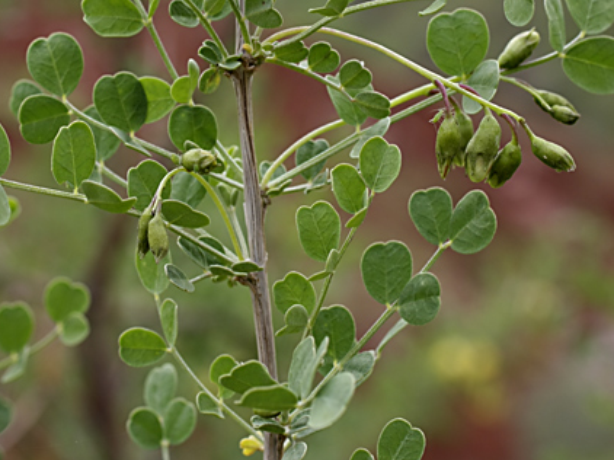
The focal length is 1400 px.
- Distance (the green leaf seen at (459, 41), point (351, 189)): 4.2 cm
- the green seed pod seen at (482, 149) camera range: 29.2 cm
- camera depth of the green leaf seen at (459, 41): 30.4 cm
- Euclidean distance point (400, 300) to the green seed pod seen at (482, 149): 4.5 cm
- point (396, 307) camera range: 31.7 cm
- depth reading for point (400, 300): 31.5 cm
